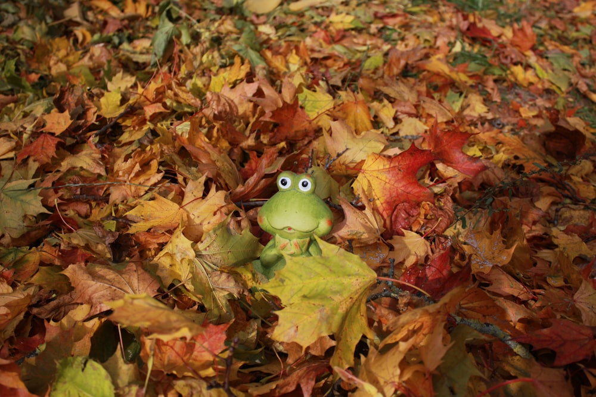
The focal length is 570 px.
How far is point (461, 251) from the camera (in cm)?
64.9
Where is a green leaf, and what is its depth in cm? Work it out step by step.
Pixel: (323, 300)
Edge pixels: (317, 238), (333, 365)
Size in pixels = sqrt((333 - 317)**2 + (365 - 238)**2) = 128 px
Physical size ~ 11.7 cm
Depth = focal length * physical size / size in pixels = 570 * 11.7 / 128 = 52.1 cm
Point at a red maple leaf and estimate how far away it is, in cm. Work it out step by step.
Pixel: (394, 180)
Edge pixels: (366, 196), (432, 158)
Size in pixels = sqrt((432 - 366)**2 + (196 - 158)**2) = 76 px
Physical size ~ 9.2 cm
Depth = focal length * physical size / size in pixels = 570 * 9.2 / 76 = 69.0 cm
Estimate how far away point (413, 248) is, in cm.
64.4
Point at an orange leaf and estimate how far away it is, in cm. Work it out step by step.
Pixel: (187, 352)
Edge pixels: (143, 360), (224, 346)
Size in pixels = sqrt((224 - 143)**2 + (360 - 346)**2) = 82 px
Physical size ~ 7.5 cm
Depth = focal length * physical size / size in pixels = 570 * 7.5 / 82 = 52.1 cm
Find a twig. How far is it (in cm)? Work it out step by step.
Pixel: (494, 333)
Edge pixels: (452, 315), (531, 354)
Size in pixels = sqrt((531 - 452)**2 + (354 - 315)**2) = 88 px
Physical size ~ 8.4 cm
Depth = focal length * physical size / size in pixels = 570 * 8.4 / 88 = 54.4 cm
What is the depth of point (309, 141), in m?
0.799
